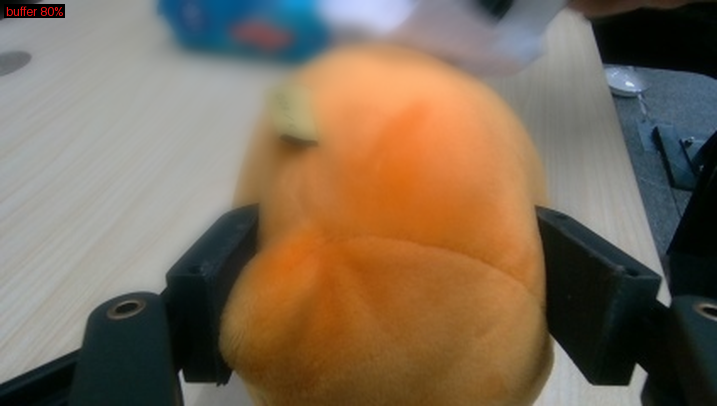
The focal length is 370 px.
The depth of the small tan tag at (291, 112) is 80 mm.
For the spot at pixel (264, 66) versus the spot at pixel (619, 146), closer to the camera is the spot at pixel (619, 146).
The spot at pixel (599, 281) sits 69 mm from the camera.
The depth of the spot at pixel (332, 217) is 70 mm.
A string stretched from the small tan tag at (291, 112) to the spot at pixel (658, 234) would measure 1228 mm.
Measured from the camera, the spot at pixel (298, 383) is 64 mm away.
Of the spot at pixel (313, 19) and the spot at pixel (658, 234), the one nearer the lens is the spot at pixel (313, 19).
